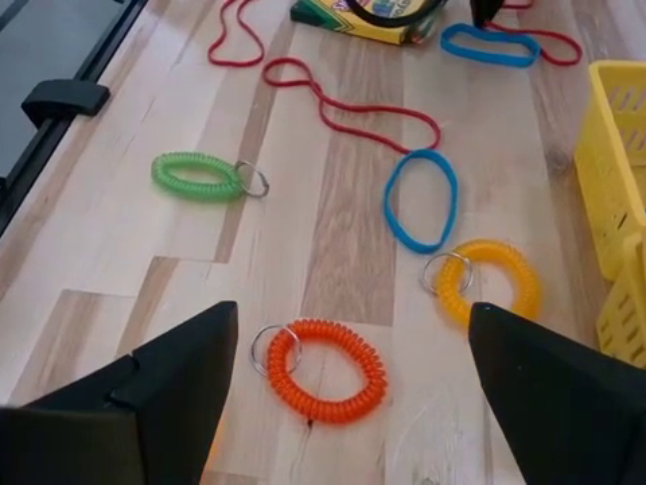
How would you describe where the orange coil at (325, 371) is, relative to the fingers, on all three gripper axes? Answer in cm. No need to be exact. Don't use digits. left by zero centimetres; down by seven centimetres; forward by seven centimetres
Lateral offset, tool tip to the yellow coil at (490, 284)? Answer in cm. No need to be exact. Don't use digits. right by eight centimetres
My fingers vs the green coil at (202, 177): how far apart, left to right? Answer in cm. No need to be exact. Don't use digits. left by eight centimetres
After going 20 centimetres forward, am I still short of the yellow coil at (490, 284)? no
